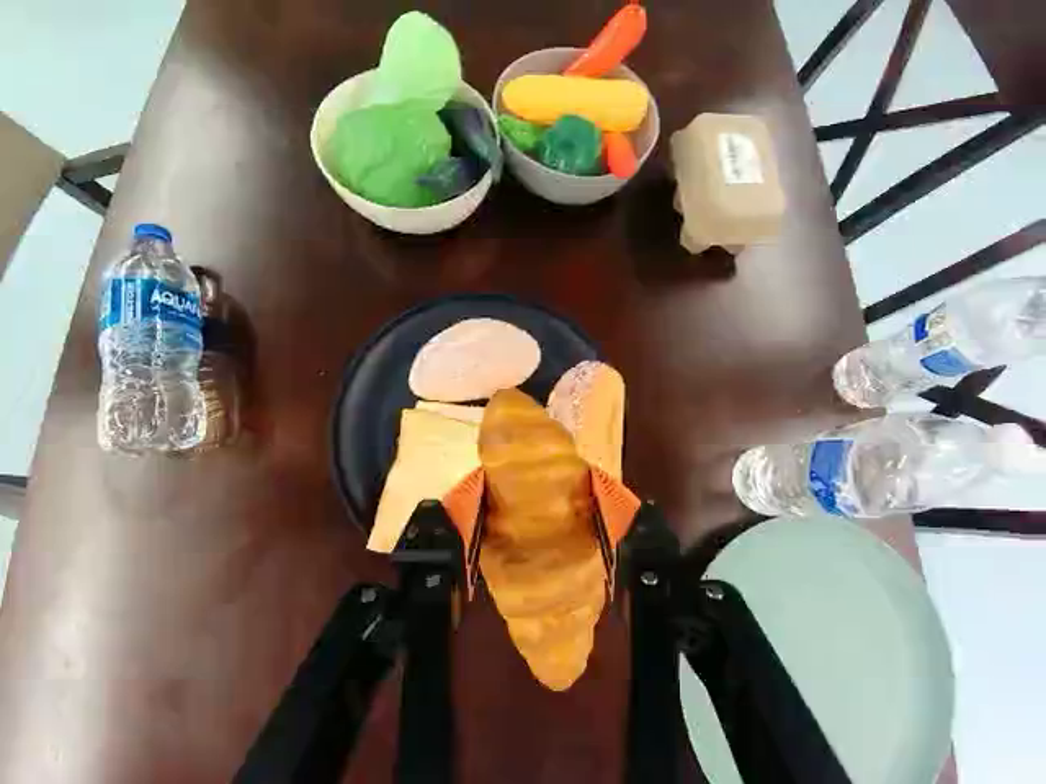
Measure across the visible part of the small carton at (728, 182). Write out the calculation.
Actual span ≈ 10.0 cm
Edge pixels: (676, 187), (780, 179)
Span in the image = √((780 − 676)² + (187 − 179)²) = 104 px
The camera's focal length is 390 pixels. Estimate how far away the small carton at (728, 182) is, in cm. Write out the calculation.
Distance from the camera = focal length × actual span / span in the image = 390 × 10.0 / 104 = 37.5 cm
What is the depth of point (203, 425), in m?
0.31
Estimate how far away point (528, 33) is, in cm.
48.1
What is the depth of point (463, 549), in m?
0.14
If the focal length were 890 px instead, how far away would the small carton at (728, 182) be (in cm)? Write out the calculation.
Distance from the camera = focal length × actual span / span in the image = 890 × 10.0 / 104 = 85.6 cm
